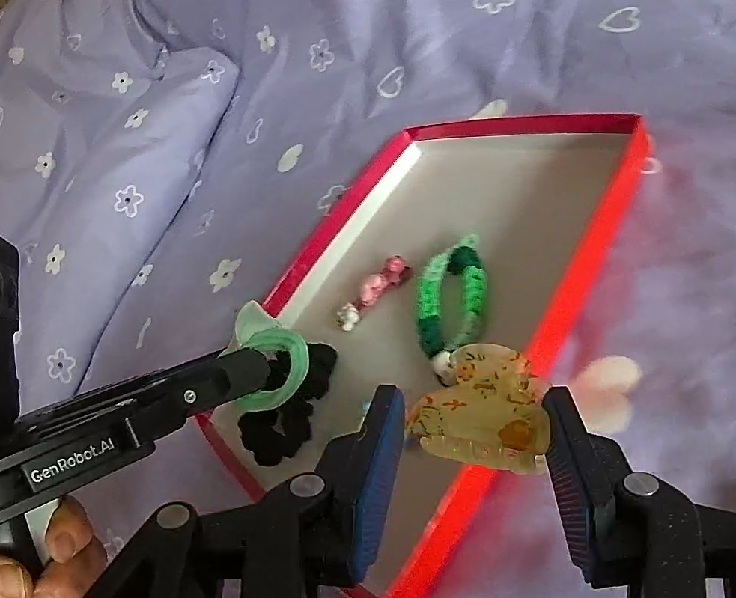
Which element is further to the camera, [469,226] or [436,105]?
[436,105]

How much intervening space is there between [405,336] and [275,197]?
277mm

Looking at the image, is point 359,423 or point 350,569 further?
point 359,423

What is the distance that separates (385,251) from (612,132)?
0.577ft

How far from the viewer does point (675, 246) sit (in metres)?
0.185

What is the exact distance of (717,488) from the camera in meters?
0.118

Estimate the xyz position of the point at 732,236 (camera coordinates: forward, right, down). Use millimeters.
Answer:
(165, 168, -29)

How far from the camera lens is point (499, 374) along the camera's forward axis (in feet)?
0.398

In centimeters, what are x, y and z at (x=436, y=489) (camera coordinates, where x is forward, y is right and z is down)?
(19.4, 2.8, 8.6)

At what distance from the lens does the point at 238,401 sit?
0.670 ft

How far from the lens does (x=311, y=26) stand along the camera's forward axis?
517 mm

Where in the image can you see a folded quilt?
(84, 124)

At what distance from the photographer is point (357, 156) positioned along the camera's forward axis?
0.428 m

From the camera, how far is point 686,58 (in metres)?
0.226

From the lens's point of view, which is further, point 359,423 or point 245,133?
point 245,133

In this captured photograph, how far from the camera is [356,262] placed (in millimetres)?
343

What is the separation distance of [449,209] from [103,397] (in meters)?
0.247
